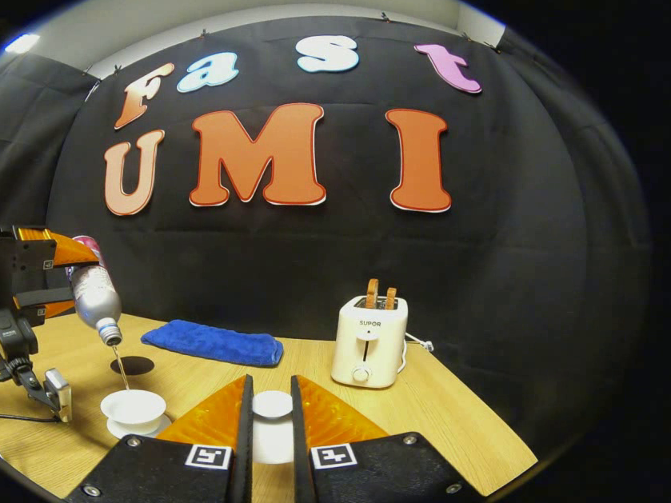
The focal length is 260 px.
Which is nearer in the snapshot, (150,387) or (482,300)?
(150,387)

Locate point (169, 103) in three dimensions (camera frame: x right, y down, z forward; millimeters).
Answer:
(-538, -633, 624)

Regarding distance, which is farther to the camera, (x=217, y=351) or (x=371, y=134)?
(x=371, y=134)

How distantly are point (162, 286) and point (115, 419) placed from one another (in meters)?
0.621

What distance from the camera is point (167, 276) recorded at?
0.659m

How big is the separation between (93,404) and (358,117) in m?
0.901

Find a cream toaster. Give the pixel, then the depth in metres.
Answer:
(368, 341), 0.418 metres

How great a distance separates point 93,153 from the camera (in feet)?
2.100

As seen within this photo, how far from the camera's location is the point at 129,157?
0.636 m

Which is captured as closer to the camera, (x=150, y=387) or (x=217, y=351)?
(x=150, y=387)

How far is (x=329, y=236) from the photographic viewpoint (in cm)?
62.9

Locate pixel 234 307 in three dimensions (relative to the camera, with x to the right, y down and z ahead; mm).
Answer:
(-282, 182, 665)

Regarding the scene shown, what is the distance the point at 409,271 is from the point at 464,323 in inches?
9.25

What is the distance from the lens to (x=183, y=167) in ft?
2.086

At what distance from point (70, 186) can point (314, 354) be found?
132.5cm

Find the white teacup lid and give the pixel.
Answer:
(273,405)

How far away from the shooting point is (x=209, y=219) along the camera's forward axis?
64.8 centimetres

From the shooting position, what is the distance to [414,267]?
0.613m

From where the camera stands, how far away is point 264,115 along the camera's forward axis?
606mm
